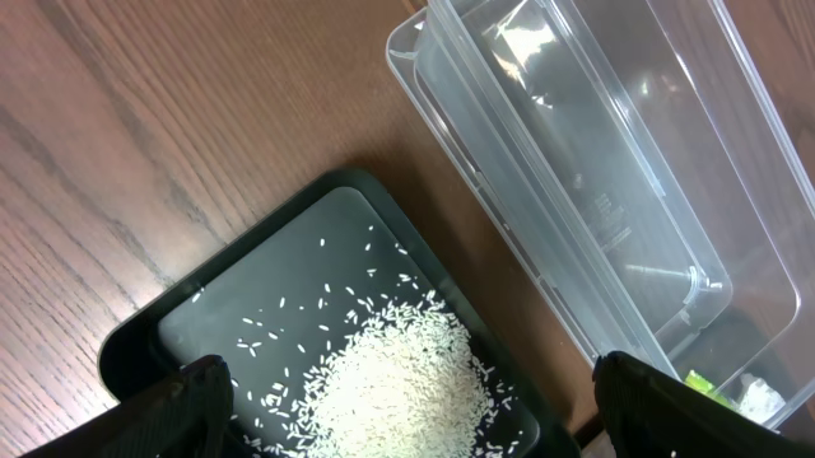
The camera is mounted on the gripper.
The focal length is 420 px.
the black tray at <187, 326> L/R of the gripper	left
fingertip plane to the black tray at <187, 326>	5.6 inches
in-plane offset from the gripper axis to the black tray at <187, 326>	left by 5.7 inches and down by 4.0 inches
